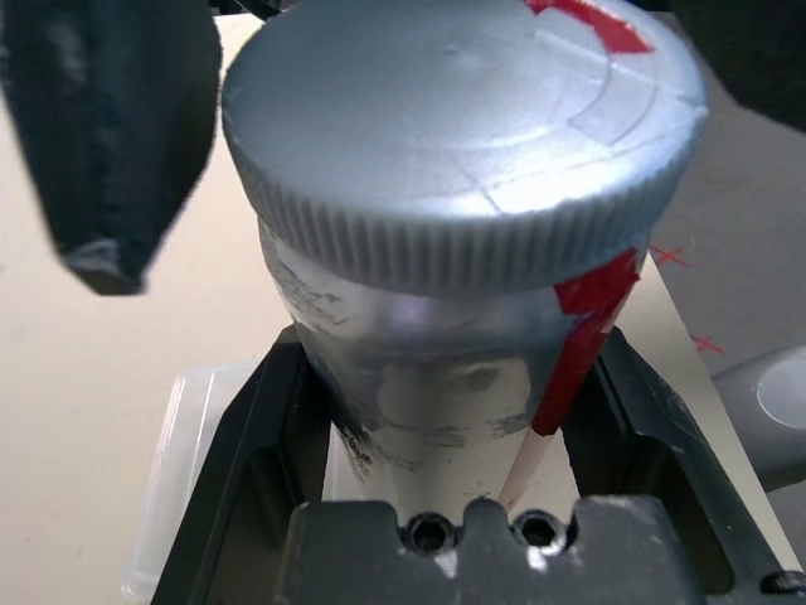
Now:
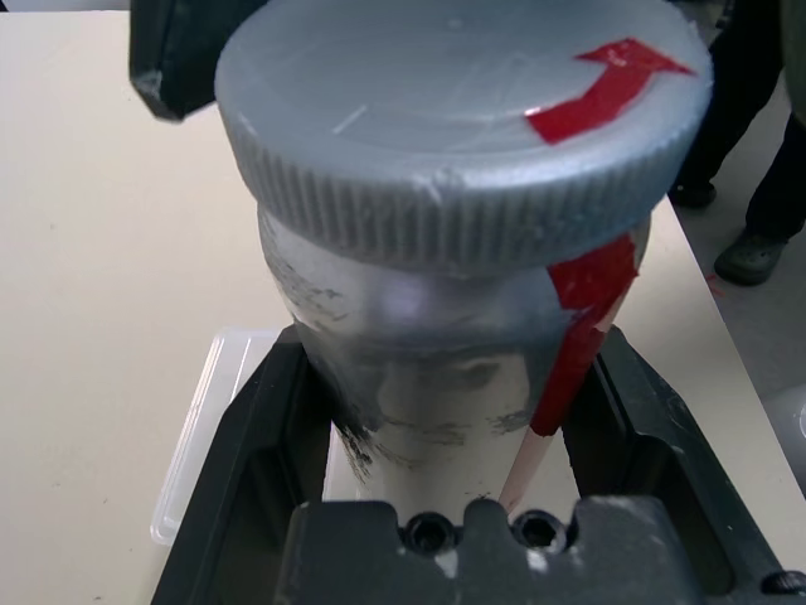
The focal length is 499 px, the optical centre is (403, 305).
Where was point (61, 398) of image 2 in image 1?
[18, 455]
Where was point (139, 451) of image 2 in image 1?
[105, 503]
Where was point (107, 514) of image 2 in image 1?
[76, 573]
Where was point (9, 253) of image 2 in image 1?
out of view
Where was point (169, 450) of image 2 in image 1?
[137, 498]
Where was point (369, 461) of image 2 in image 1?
on the gripper
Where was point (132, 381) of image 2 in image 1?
[94, 429]
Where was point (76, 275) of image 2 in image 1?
[26, 321]
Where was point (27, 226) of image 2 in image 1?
out of view
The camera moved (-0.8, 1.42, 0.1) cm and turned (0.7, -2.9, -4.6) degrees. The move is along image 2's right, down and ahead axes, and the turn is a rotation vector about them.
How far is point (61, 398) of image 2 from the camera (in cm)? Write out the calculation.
Same point in image 1: (18, 455)
Lens distortion: small
Corrected for the turn = (18, 455) rotated by (-0.7, 2.9, 4.6) degrees = (45, 427)
Disparity in y = 427 - 398 = 29 px
Pixels from centre = 427 - 305 = 122 px
Depth = (focal length * move down - pixels from centre * move ahead) / disparity = (499 * 1.42 - 122 * 0.1) / 29 = (708.58 - 12.2) / 29 = 696.38 / 29 = 24.0 cm
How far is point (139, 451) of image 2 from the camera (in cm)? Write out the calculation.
Same point in image 1: (105, 503)
Lens distortion: small
Corrected for the turn = (105, 503) rotated by (-0.7, 2.9, 4.6) degrees = (122, 481)
Disparity in y = 481 - 451 = 30 px
Pixels from centre = 481 - 305 = 176 px
Depth = (focal length * move down - pixels from centre * move ahead) / disparity = (499 * 1.42 - 176 * 0.1) / 30 = (708.58 - 17.6) / 30 = 690.98 / 30 = 23.0 cm
